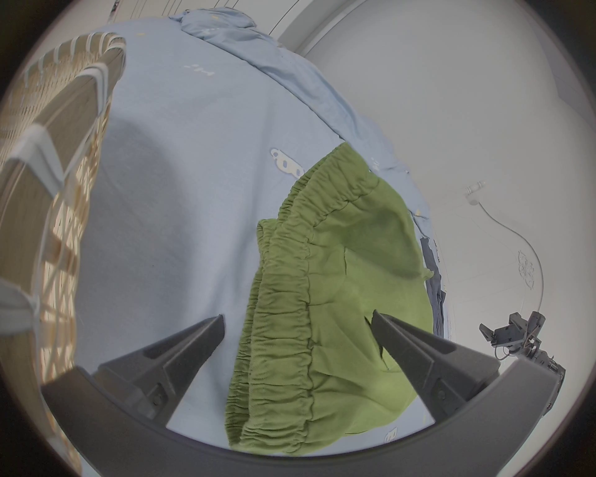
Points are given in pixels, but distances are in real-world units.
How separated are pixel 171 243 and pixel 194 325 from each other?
0.165 ft

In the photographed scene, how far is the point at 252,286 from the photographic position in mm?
107

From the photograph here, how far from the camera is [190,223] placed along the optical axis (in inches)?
3.72

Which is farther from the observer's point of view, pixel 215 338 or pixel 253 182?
pixel 253 182

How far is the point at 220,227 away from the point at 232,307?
0.180ft

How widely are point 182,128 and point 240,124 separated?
0.070 meters

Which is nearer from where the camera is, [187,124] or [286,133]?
[187,124]

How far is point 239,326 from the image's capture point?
0.300 feet

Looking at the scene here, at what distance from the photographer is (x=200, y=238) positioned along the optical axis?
0.096 metres

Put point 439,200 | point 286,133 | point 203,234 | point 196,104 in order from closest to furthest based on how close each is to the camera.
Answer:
point 203,234, point 196,104, point 286,133, point 439,200

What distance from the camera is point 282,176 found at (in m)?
0.170

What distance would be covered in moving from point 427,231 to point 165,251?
929 mm

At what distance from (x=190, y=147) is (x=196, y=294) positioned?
4.67 inches

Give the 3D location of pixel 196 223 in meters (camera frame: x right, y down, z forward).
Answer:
(-0.068, -0.010, 0.097)

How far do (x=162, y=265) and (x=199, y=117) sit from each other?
0.495 feet

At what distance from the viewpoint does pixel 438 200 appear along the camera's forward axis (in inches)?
41.84

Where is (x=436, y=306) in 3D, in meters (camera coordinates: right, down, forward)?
(0.494, 0.242, 0.434)

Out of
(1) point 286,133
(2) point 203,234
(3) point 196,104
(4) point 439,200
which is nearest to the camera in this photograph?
(2) point 203,234

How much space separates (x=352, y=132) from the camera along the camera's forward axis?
0.396 metres

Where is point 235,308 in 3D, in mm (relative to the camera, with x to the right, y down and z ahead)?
(-40, 45, 95)

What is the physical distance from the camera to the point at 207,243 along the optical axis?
98 millimetres

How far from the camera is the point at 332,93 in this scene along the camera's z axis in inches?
14.24
